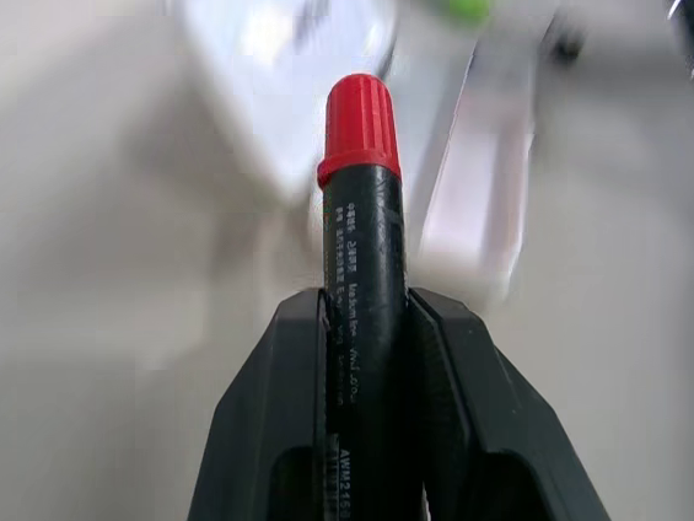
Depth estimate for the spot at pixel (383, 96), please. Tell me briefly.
The depth is 117 millimeters.

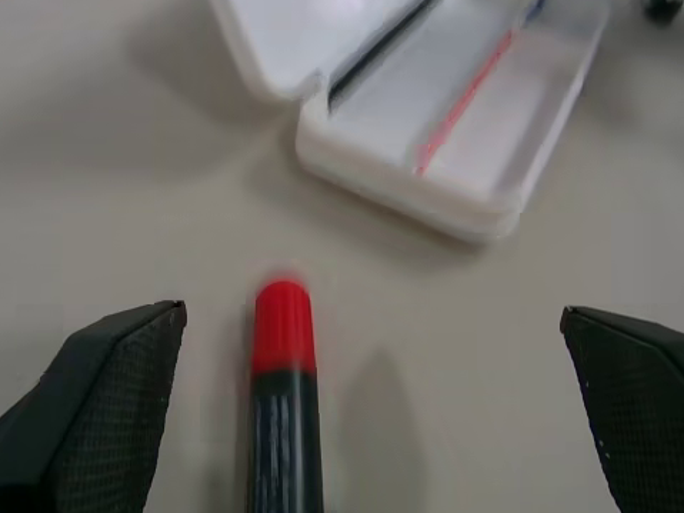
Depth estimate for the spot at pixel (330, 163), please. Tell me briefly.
The depth is 199 millimeters.

